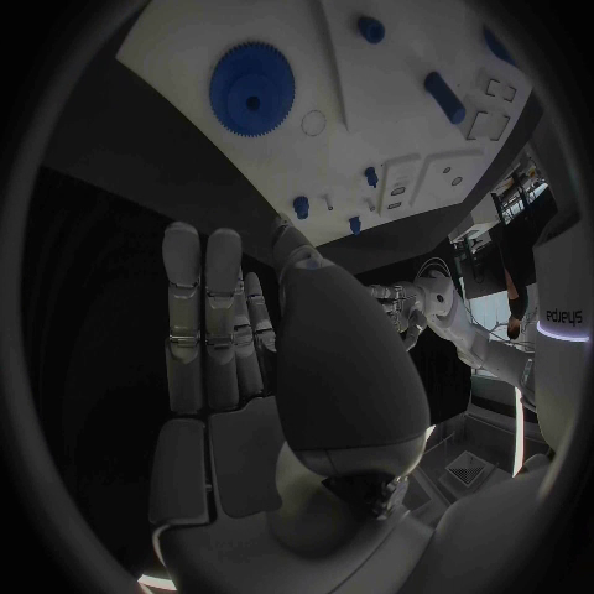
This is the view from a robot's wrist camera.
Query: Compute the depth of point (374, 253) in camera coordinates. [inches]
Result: 19.2
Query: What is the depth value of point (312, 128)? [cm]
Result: 12.4
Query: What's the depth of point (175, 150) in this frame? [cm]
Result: 11.0
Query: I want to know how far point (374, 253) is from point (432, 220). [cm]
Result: 19.9
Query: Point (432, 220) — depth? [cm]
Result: 31.8
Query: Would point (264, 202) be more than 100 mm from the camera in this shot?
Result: Yes.
